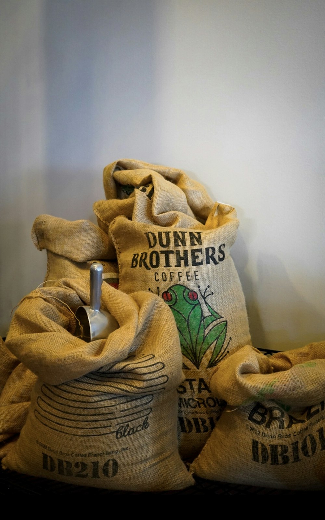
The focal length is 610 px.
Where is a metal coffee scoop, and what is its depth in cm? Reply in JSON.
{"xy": [94, 313], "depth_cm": 164.0}
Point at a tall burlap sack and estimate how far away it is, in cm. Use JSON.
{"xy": [190, 302], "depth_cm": 184.3}
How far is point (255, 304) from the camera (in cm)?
223.1
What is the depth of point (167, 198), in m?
1.958
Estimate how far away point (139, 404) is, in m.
1.582
